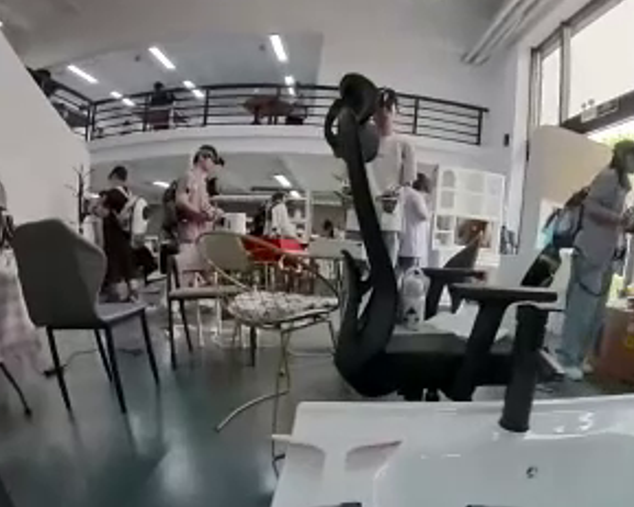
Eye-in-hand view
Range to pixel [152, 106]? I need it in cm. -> 636.7 cm.
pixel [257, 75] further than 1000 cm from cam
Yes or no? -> No.
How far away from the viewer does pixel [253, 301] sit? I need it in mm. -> 1287 mm.
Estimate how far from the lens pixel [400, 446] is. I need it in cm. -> 32.9 cm.
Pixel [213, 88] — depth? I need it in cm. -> 637.2 cm.
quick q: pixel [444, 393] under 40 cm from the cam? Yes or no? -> No.
